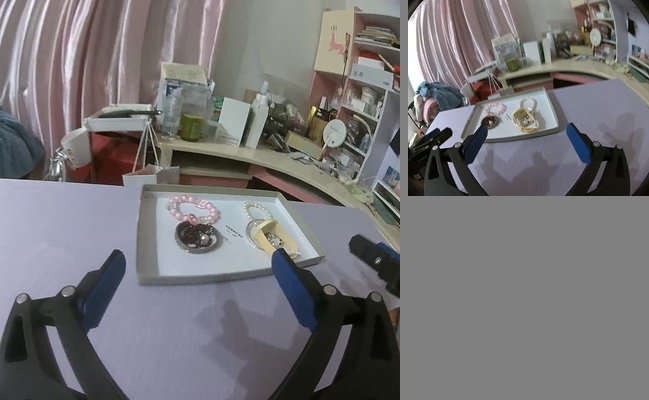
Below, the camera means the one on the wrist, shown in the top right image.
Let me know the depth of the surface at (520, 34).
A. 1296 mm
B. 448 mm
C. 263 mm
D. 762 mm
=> D. 762 mm
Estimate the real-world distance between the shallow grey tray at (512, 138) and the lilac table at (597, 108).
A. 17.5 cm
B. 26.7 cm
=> B. 26.7 cm
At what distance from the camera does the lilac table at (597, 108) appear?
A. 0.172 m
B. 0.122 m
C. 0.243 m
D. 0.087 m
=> C. 0.243 m
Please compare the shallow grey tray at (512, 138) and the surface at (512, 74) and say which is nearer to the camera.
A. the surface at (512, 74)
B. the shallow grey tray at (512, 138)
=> B. the shallow grey tray at (512, 138)
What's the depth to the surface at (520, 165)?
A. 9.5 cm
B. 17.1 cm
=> B. 17.1 cm
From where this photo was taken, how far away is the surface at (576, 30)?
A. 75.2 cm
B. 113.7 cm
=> A. 75.2 cm
